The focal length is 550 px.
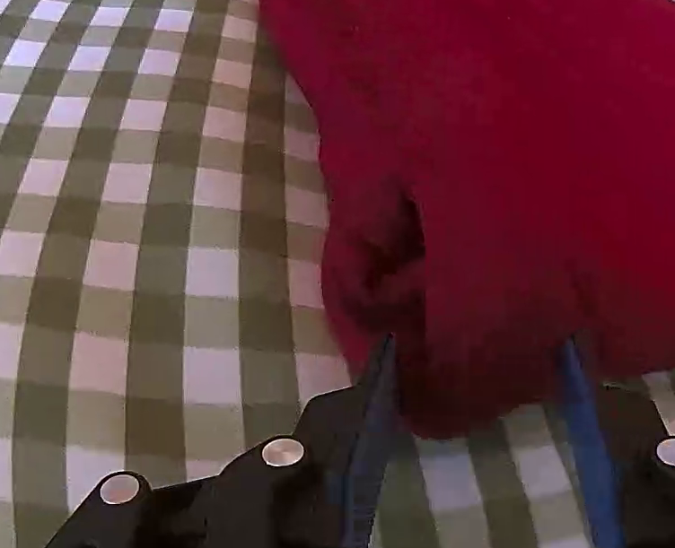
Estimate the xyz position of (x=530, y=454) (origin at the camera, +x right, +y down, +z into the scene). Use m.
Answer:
(0.053, 0.054, 0.149)

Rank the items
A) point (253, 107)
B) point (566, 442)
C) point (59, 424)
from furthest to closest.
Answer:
point (253, 107) → point (566, 442) → point (59, 424)

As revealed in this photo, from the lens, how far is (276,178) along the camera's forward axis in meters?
0.18

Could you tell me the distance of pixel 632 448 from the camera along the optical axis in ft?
0.25

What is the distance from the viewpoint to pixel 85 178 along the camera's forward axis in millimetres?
162

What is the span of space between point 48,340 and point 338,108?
11.8 centimetres

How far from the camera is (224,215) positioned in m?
0.17

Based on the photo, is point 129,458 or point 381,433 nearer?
point 381,433

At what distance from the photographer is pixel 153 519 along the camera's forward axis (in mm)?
76

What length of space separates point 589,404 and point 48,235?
148mm

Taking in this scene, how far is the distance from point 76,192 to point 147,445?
0.08 m

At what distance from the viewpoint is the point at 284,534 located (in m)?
0.07

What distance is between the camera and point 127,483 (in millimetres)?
80

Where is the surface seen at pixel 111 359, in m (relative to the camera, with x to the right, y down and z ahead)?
(-0.060, 0.023, 0.137)

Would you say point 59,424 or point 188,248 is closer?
point 59,424

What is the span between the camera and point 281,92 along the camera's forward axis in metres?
0.20

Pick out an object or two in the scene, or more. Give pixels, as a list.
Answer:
- dark red garment (556, 117)

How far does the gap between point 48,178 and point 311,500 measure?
134 mm
